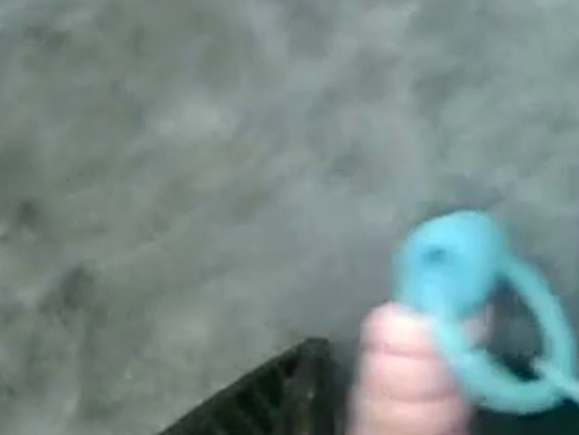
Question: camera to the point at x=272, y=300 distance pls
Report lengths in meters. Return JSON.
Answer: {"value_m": 0.117}

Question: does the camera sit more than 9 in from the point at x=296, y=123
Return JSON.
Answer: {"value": false}

